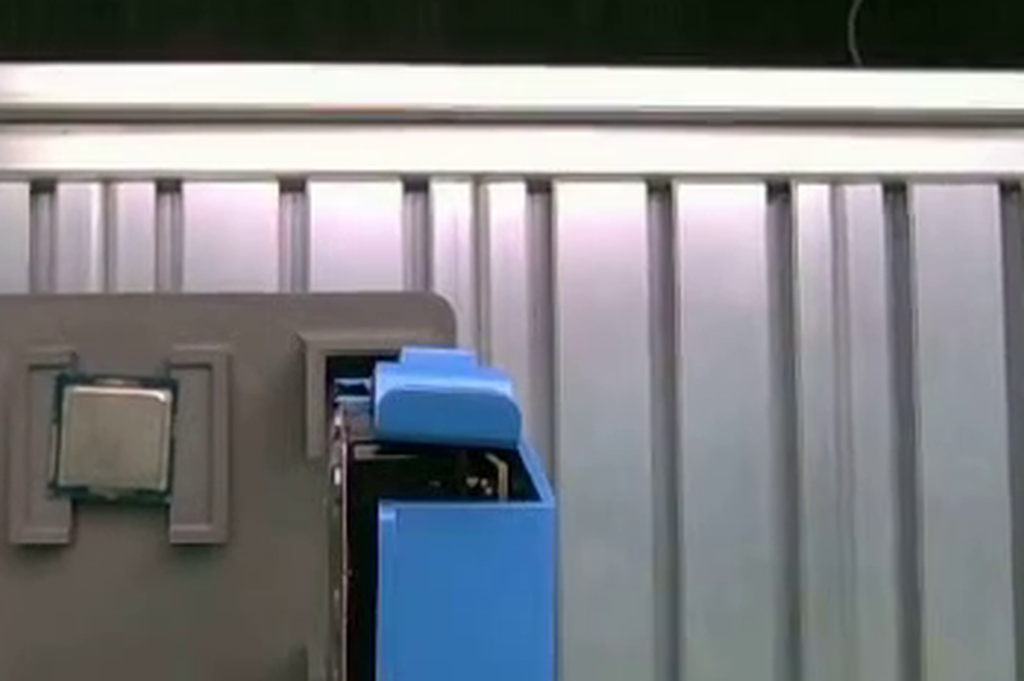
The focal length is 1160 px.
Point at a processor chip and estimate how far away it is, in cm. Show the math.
Pixel: (112, 453)
Edges: (111, 500), (116, 380)
Span in pixels = sqrt((116 - 111)^2 + (500 - 380)^2) = 120 px
Real span ≈ 3.6 cm
Distance from the camera = focal length * real span / span in pixels = 1160 * 3.6 / 120 = 34.8 cm
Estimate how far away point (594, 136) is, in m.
0.376
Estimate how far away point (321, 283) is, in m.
0.368
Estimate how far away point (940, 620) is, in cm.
37.2
